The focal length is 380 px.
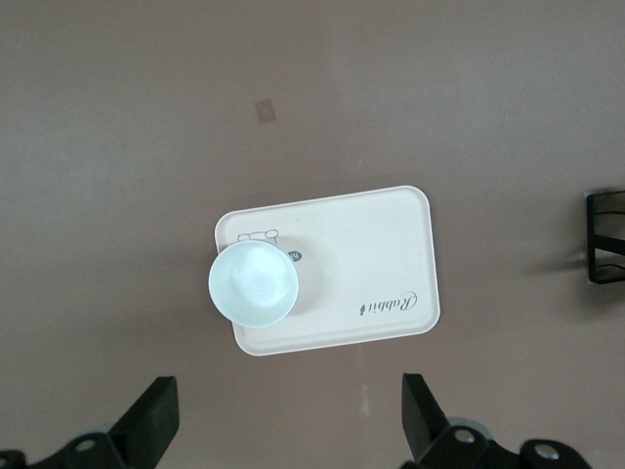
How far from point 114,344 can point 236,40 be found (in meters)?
0.476

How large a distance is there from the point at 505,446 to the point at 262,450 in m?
0.387

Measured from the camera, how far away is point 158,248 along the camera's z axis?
54.9 centimetres

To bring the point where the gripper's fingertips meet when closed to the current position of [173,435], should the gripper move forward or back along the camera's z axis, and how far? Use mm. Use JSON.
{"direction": "back", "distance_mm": 21}

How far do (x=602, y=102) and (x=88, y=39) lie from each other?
0.697 metres

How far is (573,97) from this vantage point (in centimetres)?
50.7

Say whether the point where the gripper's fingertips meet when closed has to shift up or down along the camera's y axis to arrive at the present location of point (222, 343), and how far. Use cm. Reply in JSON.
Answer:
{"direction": "down", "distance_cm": 9.6}

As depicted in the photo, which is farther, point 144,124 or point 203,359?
point 203,359

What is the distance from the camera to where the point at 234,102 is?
514mm

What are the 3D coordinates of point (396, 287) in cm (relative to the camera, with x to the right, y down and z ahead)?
(11.9, 7.2, 55.3)

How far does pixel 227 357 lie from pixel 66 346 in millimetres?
247

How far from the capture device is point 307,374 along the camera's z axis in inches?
22.78

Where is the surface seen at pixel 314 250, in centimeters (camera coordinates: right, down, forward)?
(-0.1, 1.7, 54.6)

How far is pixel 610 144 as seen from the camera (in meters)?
0.517

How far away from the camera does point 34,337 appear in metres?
0.574

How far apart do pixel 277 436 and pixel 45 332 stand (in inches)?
15.44

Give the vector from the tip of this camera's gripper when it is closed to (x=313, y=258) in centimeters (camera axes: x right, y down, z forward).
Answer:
(0.8, -3.4, 38.3)

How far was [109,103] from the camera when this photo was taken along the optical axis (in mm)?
516

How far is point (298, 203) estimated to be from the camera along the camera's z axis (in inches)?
21.03

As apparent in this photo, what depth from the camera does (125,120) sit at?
0.519m

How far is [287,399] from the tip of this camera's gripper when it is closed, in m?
0.462

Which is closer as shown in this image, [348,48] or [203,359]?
[348,48]

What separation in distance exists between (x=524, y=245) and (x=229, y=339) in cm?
45.6

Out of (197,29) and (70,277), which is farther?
(70,277)

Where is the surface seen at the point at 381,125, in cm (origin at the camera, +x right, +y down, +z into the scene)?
(9.0, -15.5, 51.6)
